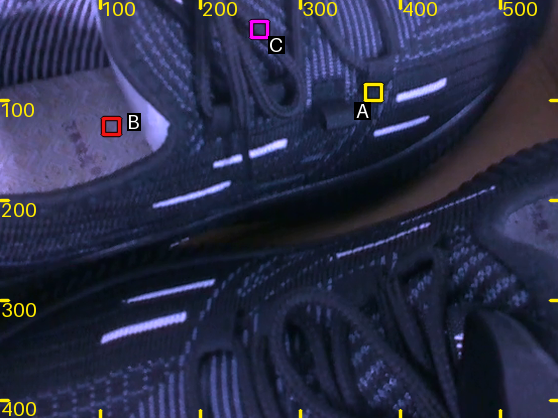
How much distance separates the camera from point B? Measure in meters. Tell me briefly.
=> Roughly 0.223 metres from the viewpoint.
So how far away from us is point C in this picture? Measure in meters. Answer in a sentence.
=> The depth is 0.169 metres.
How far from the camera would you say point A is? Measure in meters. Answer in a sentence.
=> It's about 0.198 metres away.
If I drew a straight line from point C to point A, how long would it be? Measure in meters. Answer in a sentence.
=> That's roughly 0.047 metres.
